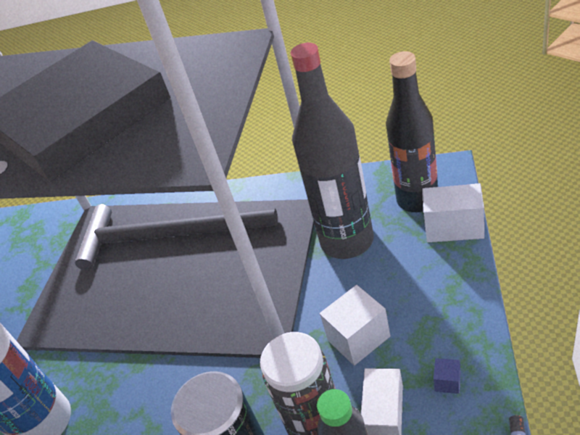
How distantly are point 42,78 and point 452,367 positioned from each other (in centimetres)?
55.2

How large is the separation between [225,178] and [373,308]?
0.870 feet

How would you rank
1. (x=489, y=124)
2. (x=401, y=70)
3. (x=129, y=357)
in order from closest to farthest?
(x=401, y=70) → (x=129, y=357) → (x=489, y=124)

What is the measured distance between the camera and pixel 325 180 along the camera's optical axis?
79.9 cm

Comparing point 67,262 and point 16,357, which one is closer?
point 16,357

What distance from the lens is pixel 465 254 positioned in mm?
862

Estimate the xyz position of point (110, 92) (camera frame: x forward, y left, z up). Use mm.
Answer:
(692, 186, 129)

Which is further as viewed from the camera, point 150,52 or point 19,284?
point 19,284

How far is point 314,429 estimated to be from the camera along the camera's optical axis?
685 millimetres

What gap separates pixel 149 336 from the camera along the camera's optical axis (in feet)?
2.842

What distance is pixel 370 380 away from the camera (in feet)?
2.369

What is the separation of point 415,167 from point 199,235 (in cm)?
32.7

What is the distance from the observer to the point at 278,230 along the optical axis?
0.951m

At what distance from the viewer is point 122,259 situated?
978mm

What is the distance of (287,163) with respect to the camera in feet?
6.658

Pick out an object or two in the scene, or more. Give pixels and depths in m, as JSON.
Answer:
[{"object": "bottle", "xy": [409, 135], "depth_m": 0.834}]

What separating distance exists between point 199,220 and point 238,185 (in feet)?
0.374

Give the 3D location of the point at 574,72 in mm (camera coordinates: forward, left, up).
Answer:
(2043, -870, 444)
